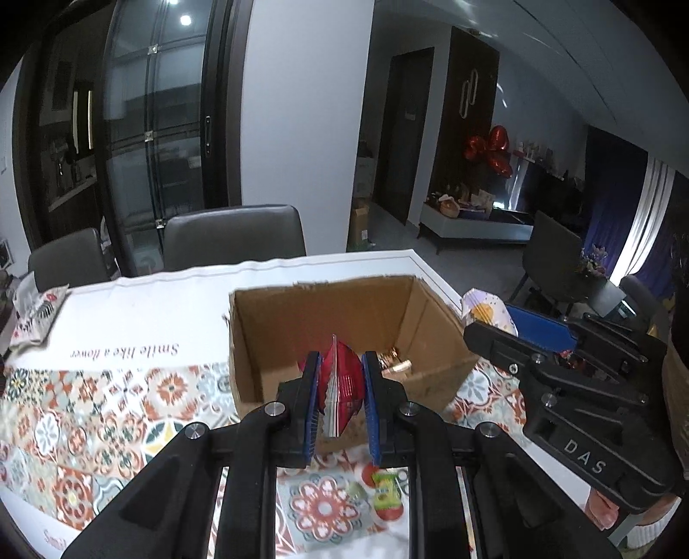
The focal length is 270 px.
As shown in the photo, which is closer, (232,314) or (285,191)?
(232,314)

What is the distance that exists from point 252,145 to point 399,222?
2.195 meters

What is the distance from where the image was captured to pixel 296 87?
943 mm

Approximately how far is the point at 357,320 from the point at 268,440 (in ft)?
0.934

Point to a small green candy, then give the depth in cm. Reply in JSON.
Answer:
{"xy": [386, 488], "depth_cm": 23.5}

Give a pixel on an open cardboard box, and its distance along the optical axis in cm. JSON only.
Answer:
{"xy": [276, 327], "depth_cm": 31.5}

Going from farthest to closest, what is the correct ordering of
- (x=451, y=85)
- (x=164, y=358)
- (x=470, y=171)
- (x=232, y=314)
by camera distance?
(x=470, y=171)
(x=451, y=85)
(x=164, y=358)
(x=232, y=314)

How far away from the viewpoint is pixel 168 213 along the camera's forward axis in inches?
47.40

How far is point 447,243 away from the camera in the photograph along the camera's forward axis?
2.437 meters

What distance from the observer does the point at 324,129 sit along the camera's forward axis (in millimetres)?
1116

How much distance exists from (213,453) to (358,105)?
4.665 feet

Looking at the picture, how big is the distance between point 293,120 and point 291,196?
0.400 meters

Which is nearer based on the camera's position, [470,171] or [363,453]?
[363,453]

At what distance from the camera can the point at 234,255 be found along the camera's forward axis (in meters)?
0.619

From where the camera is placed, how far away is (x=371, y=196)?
139.14 inches

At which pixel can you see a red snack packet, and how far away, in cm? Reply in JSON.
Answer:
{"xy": [342, 381], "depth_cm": 10.3}

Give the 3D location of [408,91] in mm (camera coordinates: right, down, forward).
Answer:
(770, -2293, 2302)

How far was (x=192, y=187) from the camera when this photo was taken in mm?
1166

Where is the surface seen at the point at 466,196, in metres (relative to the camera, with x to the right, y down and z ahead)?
(1.268, -0.977, 2.350)

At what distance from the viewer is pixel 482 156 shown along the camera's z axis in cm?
208.7
